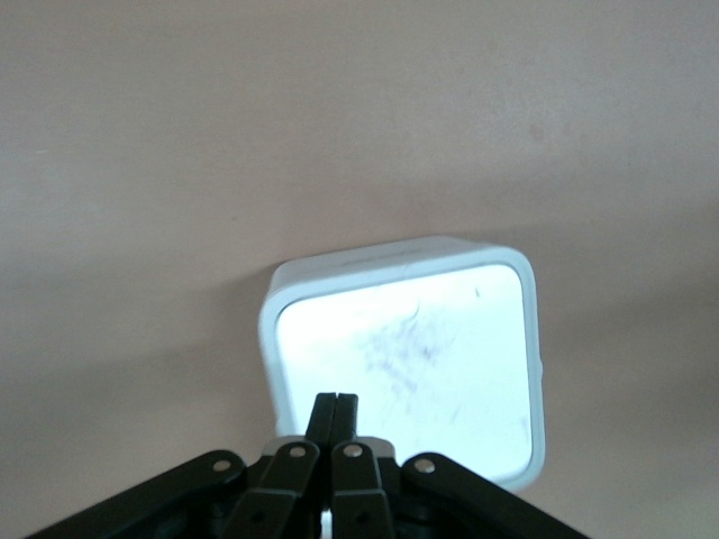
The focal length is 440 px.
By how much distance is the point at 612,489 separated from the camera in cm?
42.1

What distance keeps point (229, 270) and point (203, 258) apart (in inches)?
0.78

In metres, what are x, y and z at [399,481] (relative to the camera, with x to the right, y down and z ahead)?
(0.009, 0.054, 0.113)

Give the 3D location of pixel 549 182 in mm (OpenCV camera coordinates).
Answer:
(152, -75, 352)

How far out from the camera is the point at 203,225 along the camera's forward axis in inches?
12.31

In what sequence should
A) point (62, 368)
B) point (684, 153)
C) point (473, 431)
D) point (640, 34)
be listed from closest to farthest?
point (473, 431), point (62, 368), point (640, 34), point (684, 153)

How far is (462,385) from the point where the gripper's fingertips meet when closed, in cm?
9.7

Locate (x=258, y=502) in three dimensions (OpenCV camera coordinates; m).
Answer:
(-0.022, 0.048, 0.090)

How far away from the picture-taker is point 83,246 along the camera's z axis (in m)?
0.30

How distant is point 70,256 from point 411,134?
259 millimetres

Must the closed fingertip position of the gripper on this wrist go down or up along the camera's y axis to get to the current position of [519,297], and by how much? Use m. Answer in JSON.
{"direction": "up", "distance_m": 0.050}

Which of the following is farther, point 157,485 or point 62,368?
point 62,368

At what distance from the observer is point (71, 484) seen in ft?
1.09

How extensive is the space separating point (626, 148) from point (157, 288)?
387 mm

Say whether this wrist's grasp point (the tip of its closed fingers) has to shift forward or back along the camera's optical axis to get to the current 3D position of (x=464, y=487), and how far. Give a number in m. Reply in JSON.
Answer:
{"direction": "back", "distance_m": 0.063}

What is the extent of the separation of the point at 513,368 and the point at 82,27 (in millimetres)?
339

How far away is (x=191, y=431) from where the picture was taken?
34.0 centimetres

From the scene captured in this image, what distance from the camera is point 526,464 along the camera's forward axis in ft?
0.82

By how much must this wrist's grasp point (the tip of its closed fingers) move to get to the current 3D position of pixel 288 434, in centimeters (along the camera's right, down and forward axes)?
(-2.8, 1.9, 5.7)

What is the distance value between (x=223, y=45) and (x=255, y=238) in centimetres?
13.3

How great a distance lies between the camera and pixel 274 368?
214 millimetres

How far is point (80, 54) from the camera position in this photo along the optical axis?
0.917 ft

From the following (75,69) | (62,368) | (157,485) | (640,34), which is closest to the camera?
(157,485)

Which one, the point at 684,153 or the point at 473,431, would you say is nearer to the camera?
the point at 473,431

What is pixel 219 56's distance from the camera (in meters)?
0.29

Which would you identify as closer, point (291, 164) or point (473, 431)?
point (473, 431)

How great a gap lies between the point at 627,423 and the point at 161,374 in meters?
0.42
